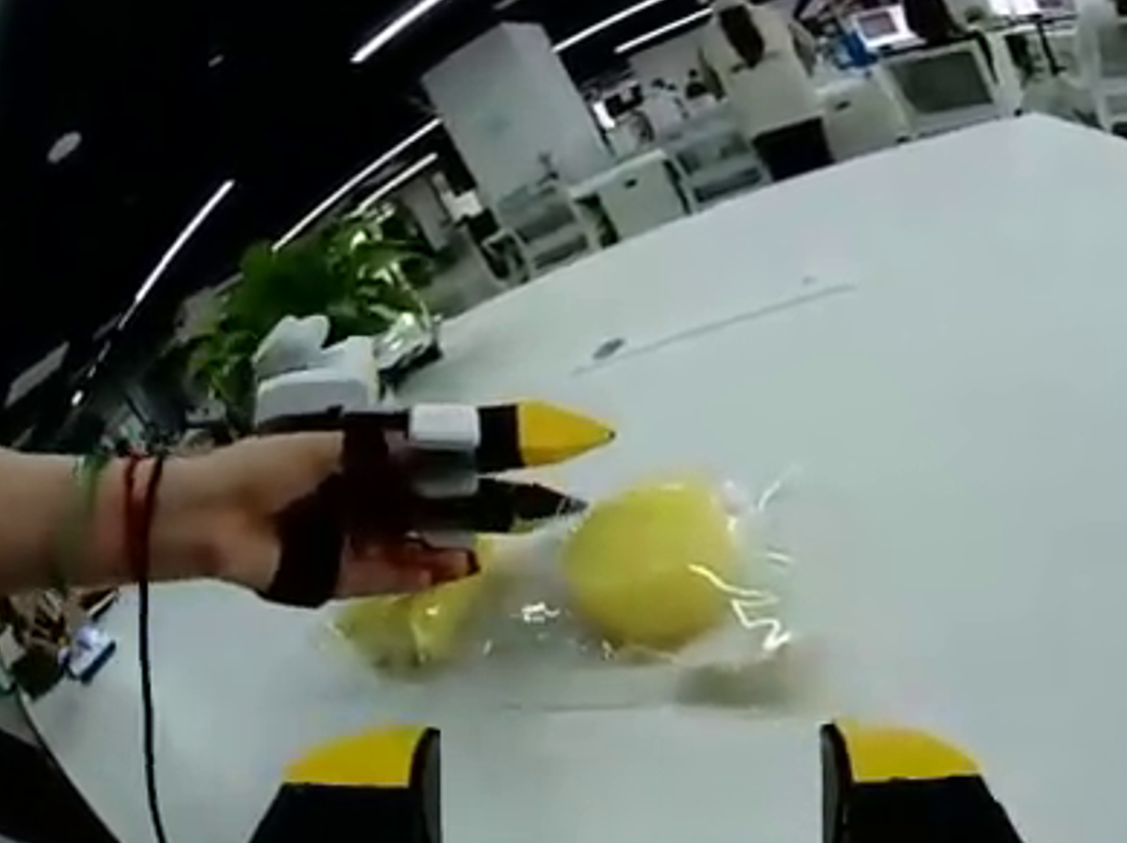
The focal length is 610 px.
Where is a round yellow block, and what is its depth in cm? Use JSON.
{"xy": [647, 560], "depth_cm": 25.7}
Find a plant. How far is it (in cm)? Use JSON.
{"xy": [352, 270], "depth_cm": 77.1}
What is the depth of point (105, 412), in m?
4.372
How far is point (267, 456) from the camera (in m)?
0.251
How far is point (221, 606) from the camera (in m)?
0.583
